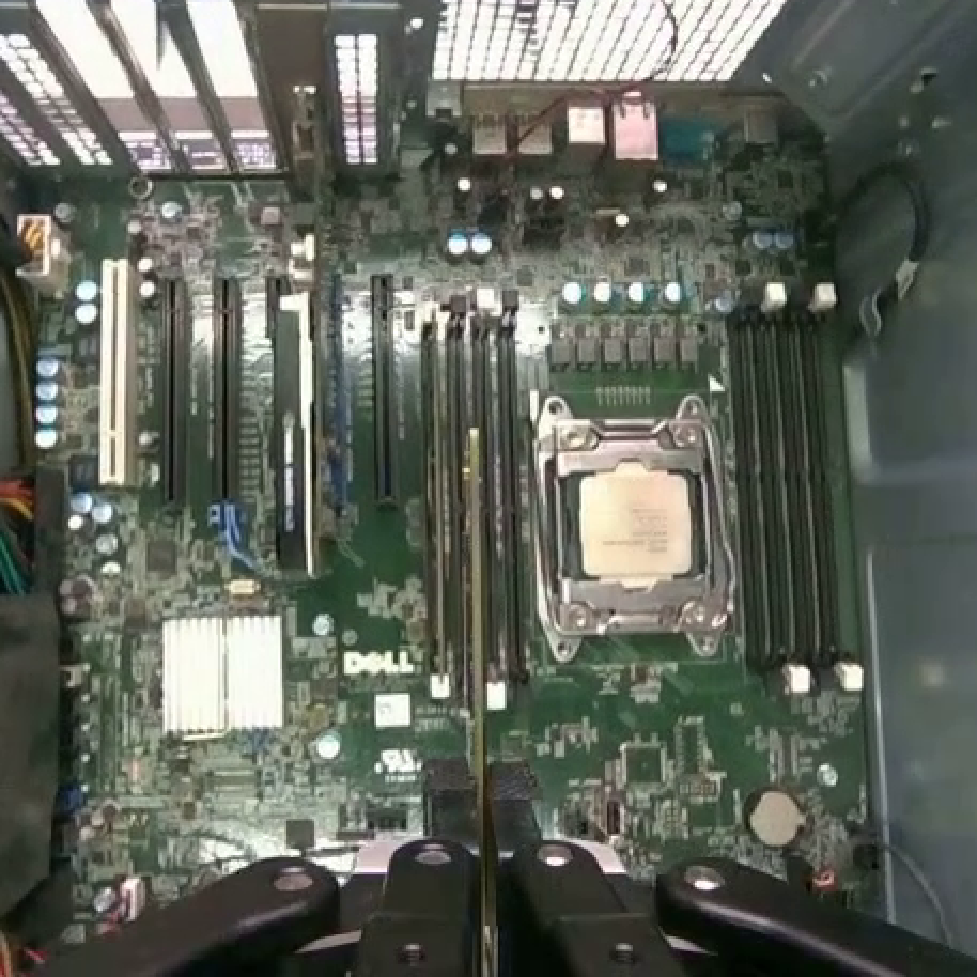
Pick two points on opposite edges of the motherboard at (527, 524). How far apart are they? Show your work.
Actual size: about 30.9 cm
Opposite edges: (66, 553), (847, 505)
Size in pixels = sqrt((847 - 66)^2 + (553 - 505)^2) = 782 px
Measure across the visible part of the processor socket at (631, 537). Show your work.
Actual size: about 8.3 cm
Opposite edges: (627, 420), (636, 634)
Size in pixels = sqrt((636 - 627)^2 + (634 - 420)^2) = 214 px
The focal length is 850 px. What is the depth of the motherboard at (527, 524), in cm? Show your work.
Distance = focal length * actual size / size in pixels = 850 * 30.9 / 782 = 33.6 cm
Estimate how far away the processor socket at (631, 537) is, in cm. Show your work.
Distance = focal length * actual size / size in pixels = 850 * 8.3 / 214 = 33.0 cm
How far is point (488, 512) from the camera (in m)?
0.33
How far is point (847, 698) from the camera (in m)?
0.33
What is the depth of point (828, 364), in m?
0.34
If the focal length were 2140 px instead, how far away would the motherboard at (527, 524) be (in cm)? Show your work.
Distance = focal length * actual size / size in pixels = 2140 * 30.9 / 782 = 84.6 cm
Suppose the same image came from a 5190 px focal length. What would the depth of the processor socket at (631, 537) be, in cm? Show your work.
Distance = focal length * actual size / size in pixels = 5190 * 8.3 / 214 = 201.3 cm
